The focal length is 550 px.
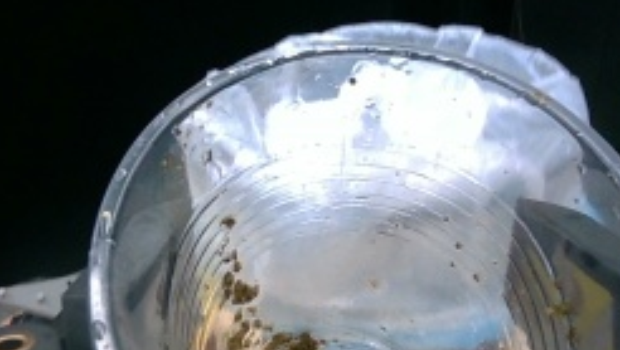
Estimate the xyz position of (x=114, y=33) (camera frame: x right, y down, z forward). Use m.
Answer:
(-0.372, -0.268, 1.049)

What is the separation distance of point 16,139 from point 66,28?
0.225 metres

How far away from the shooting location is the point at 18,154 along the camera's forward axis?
1022mm

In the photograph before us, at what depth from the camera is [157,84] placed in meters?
1.147

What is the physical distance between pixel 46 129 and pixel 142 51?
239 mm

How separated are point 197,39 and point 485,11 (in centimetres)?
85.1

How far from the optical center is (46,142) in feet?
3.435

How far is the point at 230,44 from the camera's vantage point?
1.223 m

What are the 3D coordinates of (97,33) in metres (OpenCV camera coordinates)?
(-0.398, -0.263, 1.028)

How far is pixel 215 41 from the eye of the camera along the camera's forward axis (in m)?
1.197

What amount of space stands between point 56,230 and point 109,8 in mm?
464

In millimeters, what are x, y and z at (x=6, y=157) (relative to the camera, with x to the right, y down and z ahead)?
(-564, -32, 1010)

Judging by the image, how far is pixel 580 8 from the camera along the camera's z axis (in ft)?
5.018

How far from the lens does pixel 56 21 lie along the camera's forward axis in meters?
0.975

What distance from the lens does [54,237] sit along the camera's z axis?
1.134 metres

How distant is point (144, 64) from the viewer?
3.645ft
